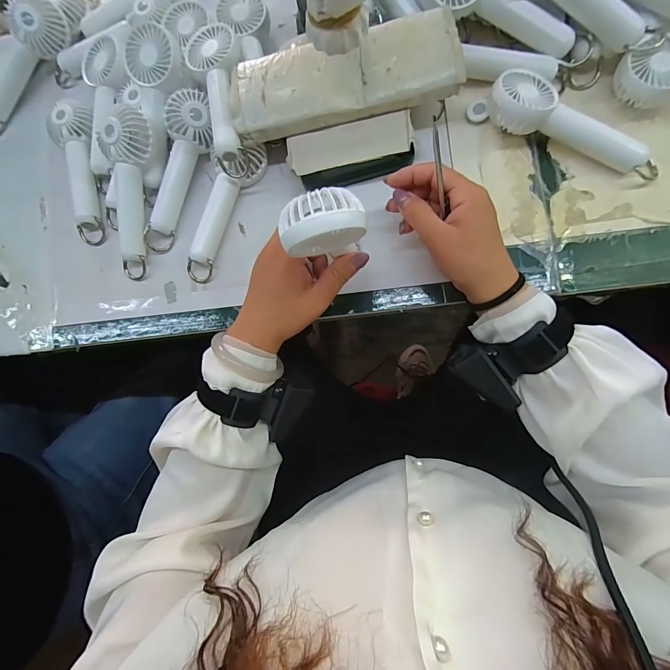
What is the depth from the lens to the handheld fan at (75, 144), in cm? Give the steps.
Edge pixels: (69, 98), (86, 243)
True size parallel to the image plane: about 16.3 cm
Apparent size = sqrt((86 - 69)^2 + (243 - 98)^2) = 146 px
Focal length: about 350 px
Distance = focal length * true size / apparent size = 350 * 16.3 / 146 = 39.1 cm
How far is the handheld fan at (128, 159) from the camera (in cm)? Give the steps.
Edge pixels: (127, 104), (127, 276)
True size parallel to the image plane: about 17.8 cm
Apparent size = 276 - 104 = 172 px
Distance = focal length * true size / apparent size = 350 * 17.8 / 172 = 36.2 cm
